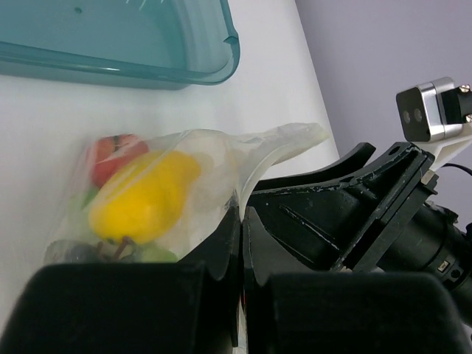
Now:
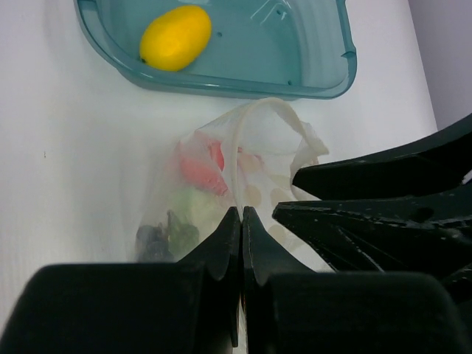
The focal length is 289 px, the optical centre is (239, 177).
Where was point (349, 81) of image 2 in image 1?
[234, 66]
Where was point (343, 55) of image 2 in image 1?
[225, 40]
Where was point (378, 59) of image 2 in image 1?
[271, 52]
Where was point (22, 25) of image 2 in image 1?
out of view
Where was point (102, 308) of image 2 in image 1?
on the gripper
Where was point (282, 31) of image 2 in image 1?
[163, 14]
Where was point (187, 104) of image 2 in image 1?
[34, 89]
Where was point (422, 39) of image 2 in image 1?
[311, 37]
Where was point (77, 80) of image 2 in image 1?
out of view
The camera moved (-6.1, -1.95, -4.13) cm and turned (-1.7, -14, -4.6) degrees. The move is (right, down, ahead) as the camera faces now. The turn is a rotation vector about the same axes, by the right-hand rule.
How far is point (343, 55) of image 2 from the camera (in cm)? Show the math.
Match in image 1: (225, 40)
Lens distortion: small
Without the rotation = (225, 40) rotated by (1.7, 14, 4.6) degrees = (309, 28)
Disparity in x = 309 - 343 = -34 px
Pixels from centre = 309 - 239 = 70 px
Depth = (focal length × move right - pixels from centre × move ahead) / disparity = (289 × (-6.1) - 70 × (-4.13)) / (-34) = (-1762.9 - (-289.1)) / (-34) = -1473.8 / (-34) = 43.3 cm
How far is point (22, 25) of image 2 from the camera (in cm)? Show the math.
Match in image 1: out of view, so can't triangulate
Depth ≈ 31.2 cm
